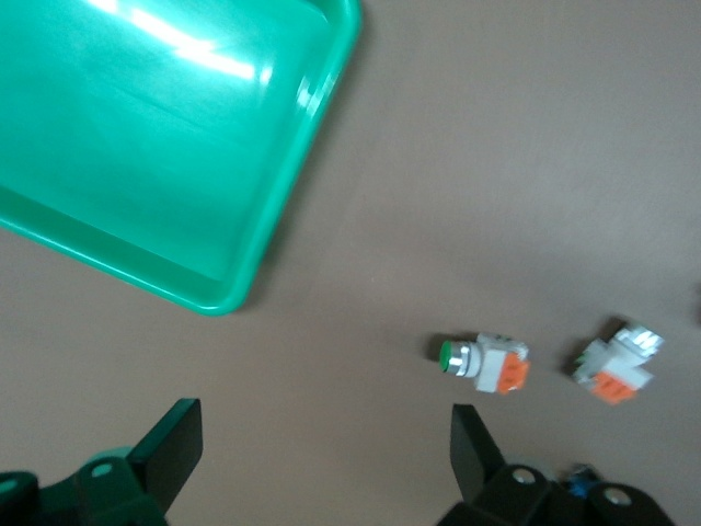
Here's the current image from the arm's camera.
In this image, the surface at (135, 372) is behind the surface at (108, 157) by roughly 51 mm.
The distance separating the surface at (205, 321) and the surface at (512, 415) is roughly 274 mm.
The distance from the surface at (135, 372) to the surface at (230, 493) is 147 mm.
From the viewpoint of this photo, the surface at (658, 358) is 351 mm away.
